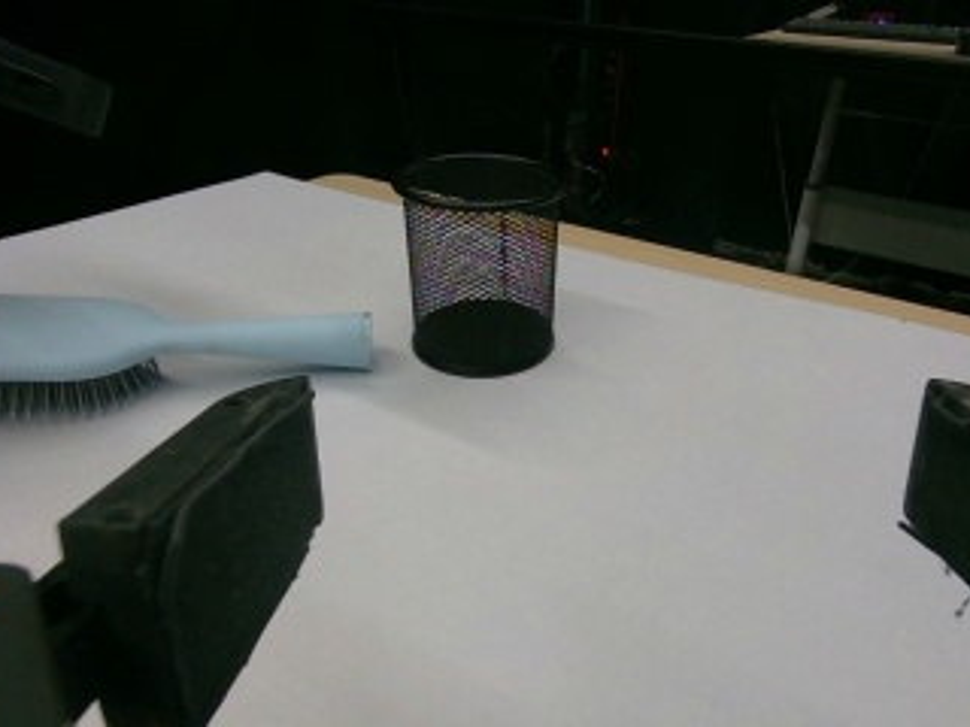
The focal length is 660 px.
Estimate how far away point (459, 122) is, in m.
1.759
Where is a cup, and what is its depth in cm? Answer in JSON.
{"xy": [477, 316], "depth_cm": 33.9}
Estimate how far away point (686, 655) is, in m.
0.217
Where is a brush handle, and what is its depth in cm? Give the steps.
Location: (310, 340)
Opposite edges: (165, 340), (371, 340)
Size in the image = 371 - 165 = 206 px
Real size ~ 9.7 cm
Distance from the camera = focal length * real size / size in the image = 660 * 9.7 / 206 = 31.1 cm
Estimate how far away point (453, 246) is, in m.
0.317
